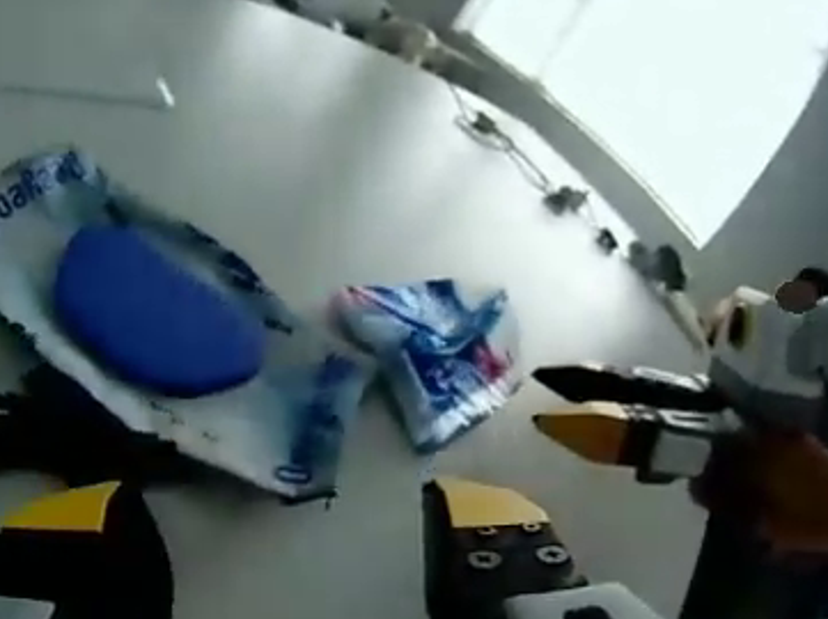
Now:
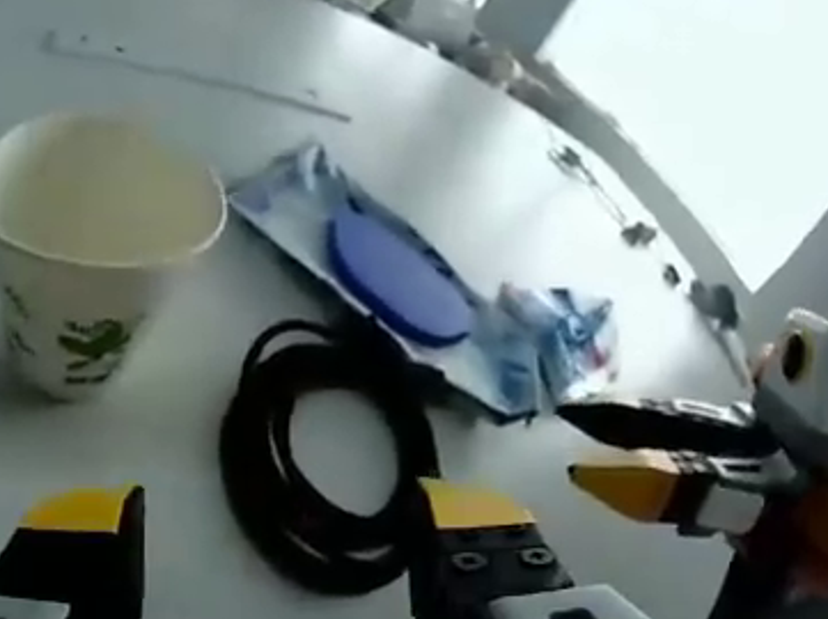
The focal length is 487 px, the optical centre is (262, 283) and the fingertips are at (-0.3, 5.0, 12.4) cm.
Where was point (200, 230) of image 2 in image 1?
out of view
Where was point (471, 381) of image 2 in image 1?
[240, 447]
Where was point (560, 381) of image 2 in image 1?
[418, 415]
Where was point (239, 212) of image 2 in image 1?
out of view
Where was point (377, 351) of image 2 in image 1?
[75, 422]
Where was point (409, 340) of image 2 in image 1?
[144, 395]
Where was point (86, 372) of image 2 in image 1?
out of view
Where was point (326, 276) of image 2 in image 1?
[26, 319]
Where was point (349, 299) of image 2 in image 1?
[54, 347]
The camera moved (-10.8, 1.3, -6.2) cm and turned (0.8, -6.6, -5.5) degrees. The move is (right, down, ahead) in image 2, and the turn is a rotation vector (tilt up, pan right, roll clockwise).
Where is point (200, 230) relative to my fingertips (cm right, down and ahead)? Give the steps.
Same point in image 1: out of view, so can't triangulate
Depth: about 14.4 cm
Right of the camera = (x - centre x) * depth / focal length = (200 - 262) * 14.4 / 487 = -1.8 cm
Down from the camera = (y - centre y) * depth / focal length = (230 - 283) * 14.4 / 487 = -1.6 cm
From the fingertips = (right, down, depth) - fingertips = (-1.8, -1.6, 14.4) - (-0.3, 5.0, 12.4) = (-1.5, -6.6, 2.0) cm
If I closed now, would that point be between the fingertips? no
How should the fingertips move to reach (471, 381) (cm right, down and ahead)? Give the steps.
Same point in image 1: (240, 447)
Lens distortion: too large to triangulate
Depth: about 24.0 cm
Right of the camera: about 11.1 cm
Down from the camera: about 5.3 cm
From the fingertips = (right, down, depth) - fingertips = (11.1, 5.3, 24.0) - (-0.3, 5.0, 12.4) = (11.4, 0.3, 11.6) cm
If I closed now, would that point be between the fingertips? no
